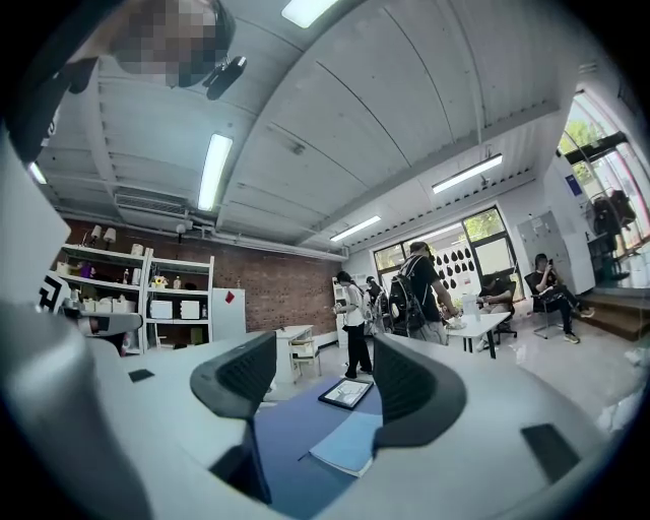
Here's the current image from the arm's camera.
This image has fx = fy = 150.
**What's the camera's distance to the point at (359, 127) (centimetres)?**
144.5 cm

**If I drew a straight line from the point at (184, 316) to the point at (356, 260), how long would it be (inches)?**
192.5 in

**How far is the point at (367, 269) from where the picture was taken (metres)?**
4.952 m

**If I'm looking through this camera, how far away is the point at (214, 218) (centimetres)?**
266.4 cm

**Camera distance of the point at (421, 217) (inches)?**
140.4 in

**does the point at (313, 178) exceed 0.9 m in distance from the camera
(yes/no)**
Yes

